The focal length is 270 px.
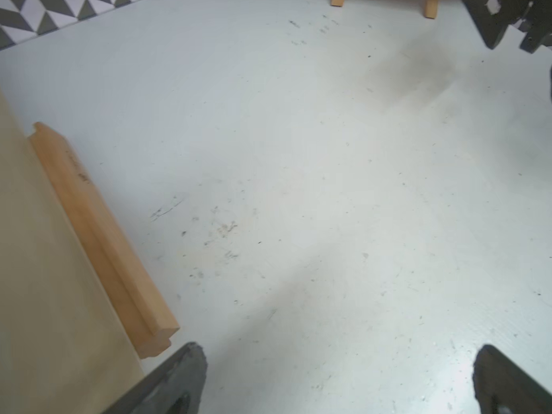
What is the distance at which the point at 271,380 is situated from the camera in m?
0.206

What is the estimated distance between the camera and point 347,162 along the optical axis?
320mm

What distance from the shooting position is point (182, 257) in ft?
0.860

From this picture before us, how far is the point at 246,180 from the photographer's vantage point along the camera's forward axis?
1.007 feet

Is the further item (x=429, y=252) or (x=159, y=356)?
(x=429, y=252)

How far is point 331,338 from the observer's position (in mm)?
218

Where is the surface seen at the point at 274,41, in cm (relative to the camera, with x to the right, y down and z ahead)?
(0.2, -24.7, 45.0)

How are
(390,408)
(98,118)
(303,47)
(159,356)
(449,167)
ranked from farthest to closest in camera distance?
(303,47) → (98,118) → (449,167) → (159,356) → (390,408)

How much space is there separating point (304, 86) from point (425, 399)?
0.375 m

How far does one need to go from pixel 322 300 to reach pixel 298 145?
0.181 m

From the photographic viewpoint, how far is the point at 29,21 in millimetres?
421

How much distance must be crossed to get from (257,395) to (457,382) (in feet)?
0.539

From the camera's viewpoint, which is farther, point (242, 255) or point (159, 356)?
point (242, 255)

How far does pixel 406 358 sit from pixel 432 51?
469 mm

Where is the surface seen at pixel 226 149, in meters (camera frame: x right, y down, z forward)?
(-0.054, -0.062, 0.332)

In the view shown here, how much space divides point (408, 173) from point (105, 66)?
424 mm

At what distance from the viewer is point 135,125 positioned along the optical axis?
0.353m

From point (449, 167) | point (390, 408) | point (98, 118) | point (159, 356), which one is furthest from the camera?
point (98, 118)

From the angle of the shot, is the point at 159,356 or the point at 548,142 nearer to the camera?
the point at 159,356

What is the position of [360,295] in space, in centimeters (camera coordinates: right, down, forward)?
(8.0, 7.7, 23.6)

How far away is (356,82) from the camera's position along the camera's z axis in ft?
1.310

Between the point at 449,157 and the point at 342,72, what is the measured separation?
20.2 centimetres

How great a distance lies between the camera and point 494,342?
20.7 centimetres
